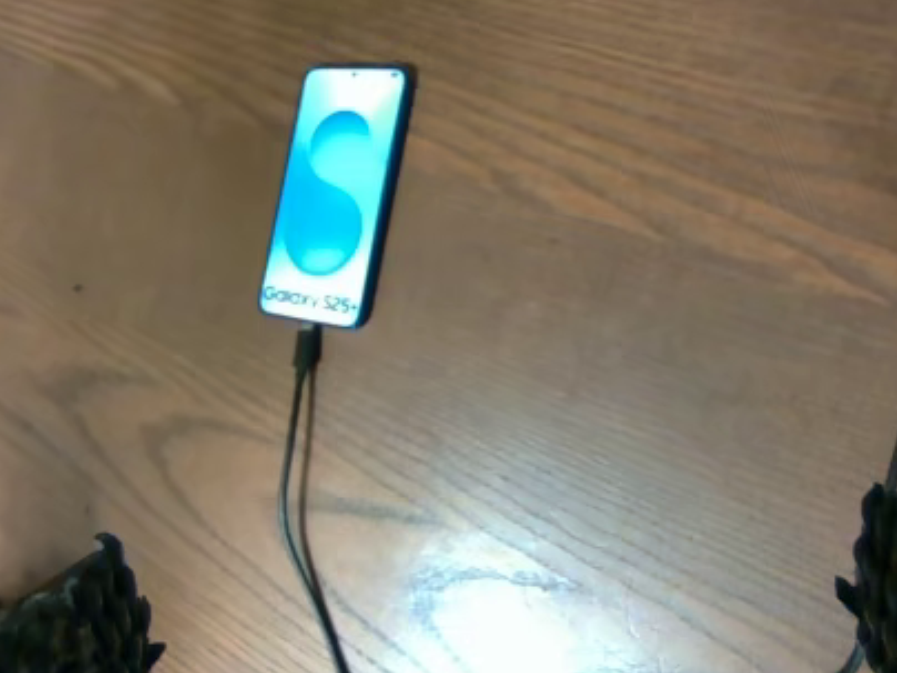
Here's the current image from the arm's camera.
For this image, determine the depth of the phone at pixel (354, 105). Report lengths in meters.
0.432
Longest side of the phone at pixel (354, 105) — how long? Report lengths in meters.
0.156
